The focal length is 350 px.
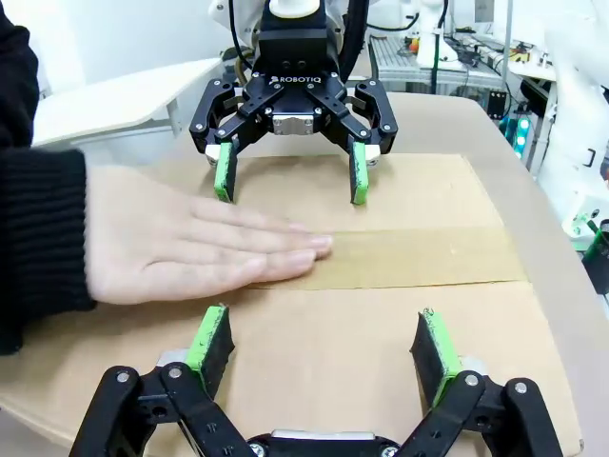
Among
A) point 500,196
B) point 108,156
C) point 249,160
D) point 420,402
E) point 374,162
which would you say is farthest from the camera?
point 108,156

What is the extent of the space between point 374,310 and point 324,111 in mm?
149

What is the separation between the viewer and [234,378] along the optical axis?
13.7cm

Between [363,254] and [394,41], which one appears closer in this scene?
[363,254]

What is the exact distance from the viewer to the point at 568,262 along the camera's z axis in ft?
0.986

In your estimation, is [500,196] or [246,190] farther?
[500,196]

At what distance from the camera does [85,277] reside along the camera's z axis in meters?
0.135

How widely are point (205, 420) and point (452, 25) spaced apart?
8.535 ft

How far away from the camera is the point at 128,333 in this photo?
159mm

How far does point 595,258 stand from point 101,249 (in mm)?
620

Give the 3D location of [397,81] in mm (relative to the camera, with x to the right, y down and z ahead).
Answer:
(398, -651, 1346)

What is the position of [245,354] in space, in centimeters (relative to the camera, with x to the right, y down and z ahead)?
(-2.7, 5.5, 14.9)

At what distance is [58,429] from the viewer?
0.357 feet

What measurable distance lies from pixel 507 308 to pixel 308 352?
0.341 ft

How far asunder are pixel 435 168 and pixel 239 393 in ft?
0.717

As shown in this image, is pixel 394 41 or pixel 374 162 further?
pixel 394 41

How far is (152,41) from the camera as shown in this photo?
181.2cm

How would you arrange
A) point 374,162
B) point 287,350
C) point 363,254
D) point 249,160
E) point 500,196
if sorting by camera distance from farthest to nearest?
point 500,196 → point 249,160 → point 374,162 → point 363,254 → point 287,350

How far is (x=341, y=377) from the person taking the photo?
0.135 metres

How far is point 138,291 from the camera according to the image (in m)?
0.145

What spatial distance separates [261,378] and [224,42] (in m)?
3.145

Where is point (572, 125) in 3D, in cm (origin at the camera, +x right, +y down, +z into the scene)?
(43.3, -17.5, 41.8)

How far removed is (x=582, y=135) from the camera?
16.06 inches
